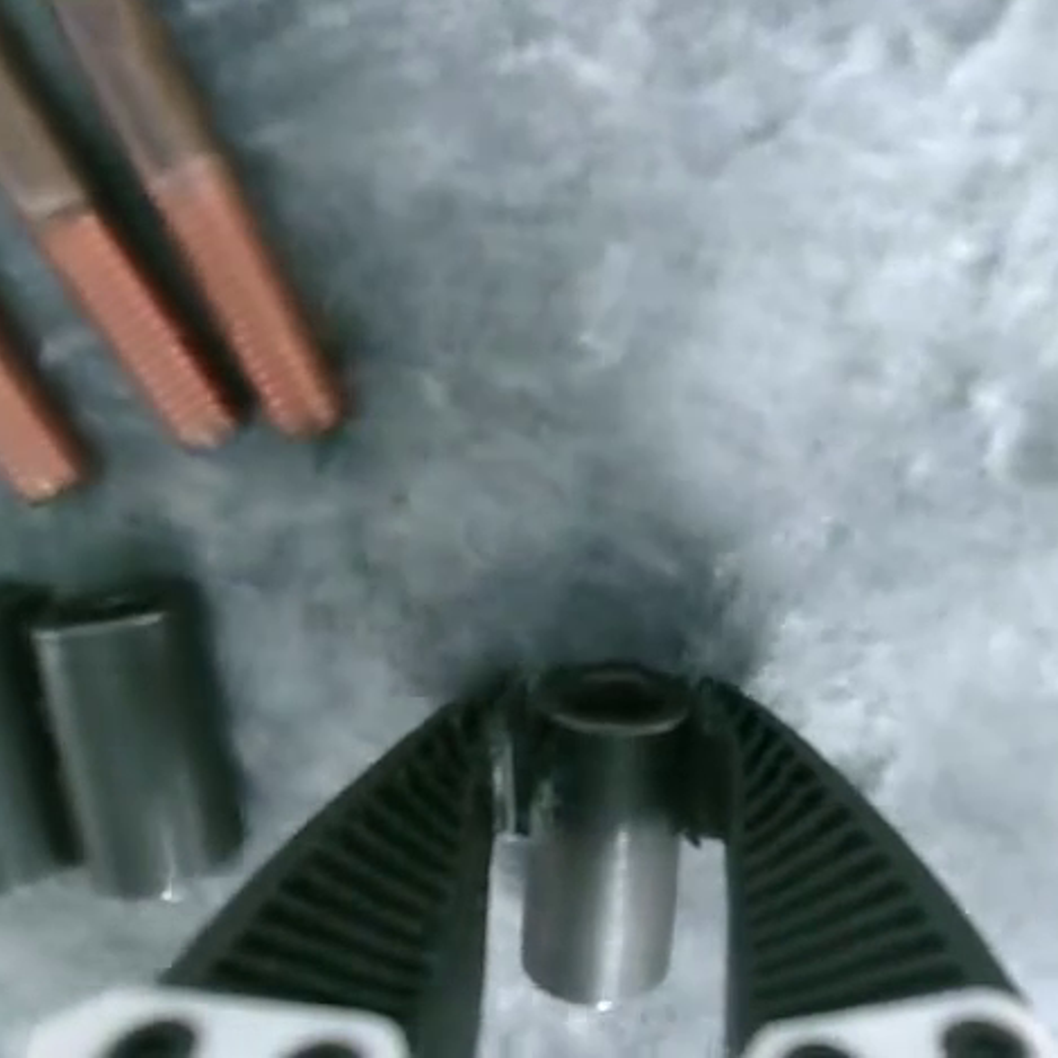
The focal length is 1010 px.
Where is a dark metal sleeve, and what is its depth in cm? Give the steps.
Position in the image: (131, 695)
Opposite edges: (110, 597), (175, 890)
Size in the image = sqrt((175 - 110)**2 + (890 - 597)**2) = 300 px
Real size ~ 3.8 cm
Distance = focal length * real size / size in the image = 1010 * 3.8 / 300 = 12.8 cm
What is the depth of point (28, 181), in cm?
11.3
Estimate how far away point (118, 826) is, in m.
0.124
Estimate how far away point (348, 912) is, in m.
0.085
